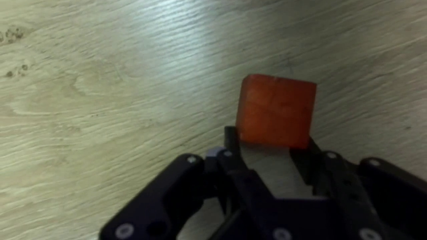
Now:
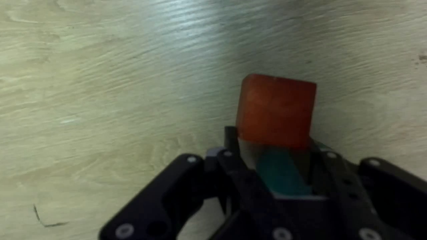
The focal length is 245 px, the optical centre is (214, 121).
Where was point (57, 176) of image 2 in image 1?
out of view
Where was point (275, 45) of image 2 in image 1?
[365, 110]
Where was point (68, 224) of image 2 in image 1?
out of view
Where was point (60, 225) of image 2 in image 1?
out of view
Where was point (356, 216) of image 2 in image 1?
on the gripper
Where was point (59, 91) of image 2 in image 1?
[85, 197]
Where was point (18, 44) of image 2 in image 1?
[28, 142]
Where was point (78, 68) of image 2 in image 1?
[109, 164]
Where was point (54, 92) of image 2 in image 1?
[79, 199]
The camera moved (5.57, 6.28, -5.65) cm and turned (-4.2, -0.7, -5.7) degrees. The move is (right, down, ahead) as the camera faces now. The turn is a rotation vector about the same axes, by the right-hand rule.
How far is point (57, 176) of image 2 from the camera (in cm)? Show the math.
In image 1: out of view, so can't triangulate
Depth ~ 25.5 cm
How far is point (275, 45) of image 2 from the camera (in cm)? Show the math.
In image 1: (365, 110)
Lens distortion: small
Corrected for the turn = (365, 110) rotated by (4.2, 0.7, 5.7) degrees = (371, 107)
Shift in x = 371 - 275 = 96 px
Pixels from centre = 371 - 214 = 157 px
Depth = (focal length * move right - pixels from centre * move ahead) / shift = (245 * 5.57 - 157 * (-5.65)) / 96 = (1364.65 - (-887.05)) / 96 = 2251.7 / 96 = 23.5 cm
